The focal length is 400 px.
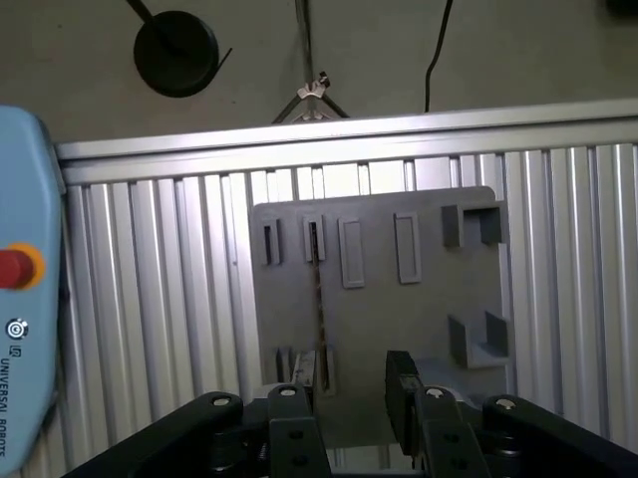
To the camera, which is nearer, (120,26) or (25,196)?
(25,196)

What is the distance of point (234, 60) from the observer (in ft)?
3.646

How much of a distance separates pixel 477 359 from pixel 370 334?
8.6 centimetres

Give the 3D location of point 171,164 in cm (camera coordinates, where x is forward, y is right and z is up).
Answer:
(33.5, -12.6, 6.7)

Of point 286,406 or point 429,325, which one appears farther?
point 429,325

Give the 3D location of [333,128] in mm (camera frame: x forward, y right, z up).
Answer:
(335, 12, 97)

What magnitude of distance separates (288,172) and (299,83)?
87.5 cm

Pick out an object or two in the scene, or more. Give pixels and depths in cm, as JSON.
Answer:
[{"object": "blue control pendant", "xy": [26, 298], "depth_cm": 30.5}, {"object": "grey plastic tray", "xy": [418, 318], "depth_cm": 33.4}]

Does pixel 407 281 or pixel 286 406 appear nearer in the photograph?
pixel 286 406

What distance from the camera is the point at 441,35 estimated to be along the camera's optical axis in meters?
1.099

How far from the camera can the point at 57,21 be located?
1122 mm

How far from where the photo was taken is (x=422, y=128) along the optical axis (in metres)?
0.335

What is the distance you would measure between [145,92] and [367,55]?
0.644 metres

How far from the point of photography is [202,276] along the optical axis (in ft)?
1.113

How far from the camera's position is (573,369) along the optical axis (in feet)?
1.128

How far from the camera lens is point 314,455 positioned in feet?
0.272

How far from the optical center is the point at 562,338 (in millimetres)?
343

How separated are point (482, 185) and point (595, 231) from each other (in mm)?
108
